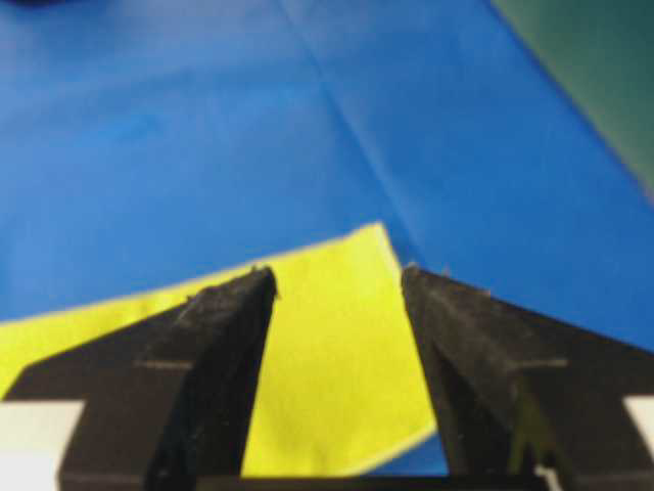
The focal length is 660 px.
Work out how far pixel (341, 192) is from the camera's viewpoint. Report lengths in inches.
Answer: 17.5 in.
How far is pixel (284, 239) from where the picture was taken? Report lengths in inches.
Answer: 16.6 in.
Camera distance of pixel (284, 363)? Report lengths in inches.
Answer: 14.3 in.
what's the real distance pixel (306, 447) to pixel (284, 363)
Report lengths in inches.
Answer: 1.9 in.
Pixel (535, 68) or pixel (402, 386), farther from camera?
Answer: Pixel (535, 68).
Need the farther of pixel (306, 447) and pixel (19, 25) from the camera.
Answer: Pixel (19, 25).
